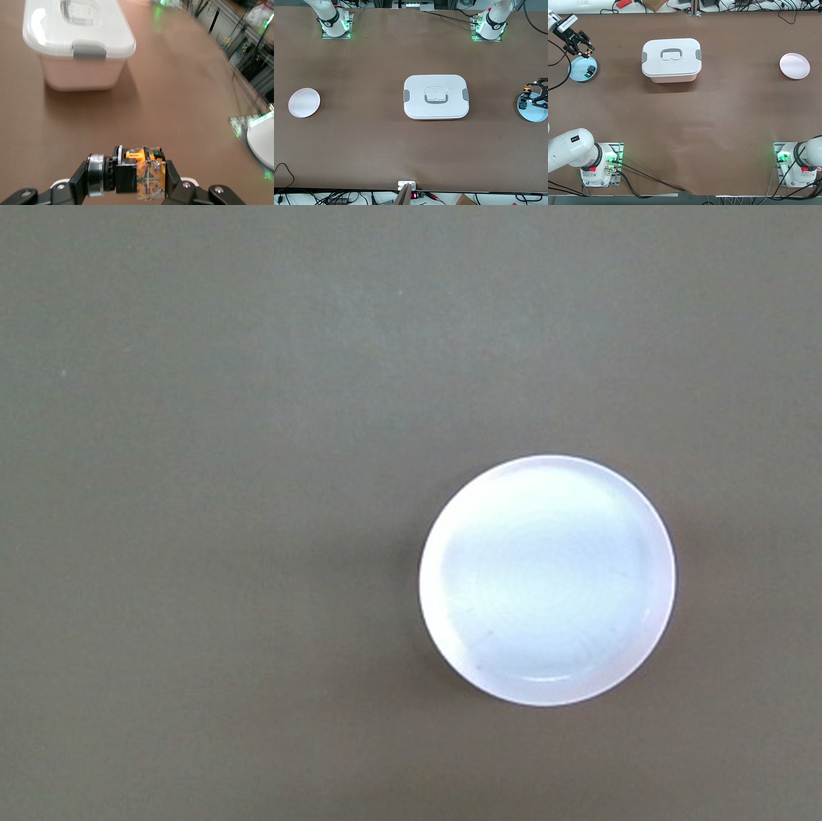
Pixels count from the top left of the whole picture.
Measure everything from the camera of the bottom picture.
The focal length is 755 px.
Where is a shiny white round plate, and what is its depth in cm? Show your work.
Position in the image: (549, 581)
Endpoints: (456, 670), (637, 490)
Size in pixels = sqrt((637 - 456)^2 + (670 - 490)^2) = 255 px
True size: about 18.6 cm
Depth = focal length * true size / size in pixels = 755 * 18.6 / 255 = 55.1 cm
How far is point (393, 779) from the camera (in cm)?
59.9
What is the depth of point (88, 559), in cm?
55.2
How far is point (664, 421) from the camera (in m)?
0.54
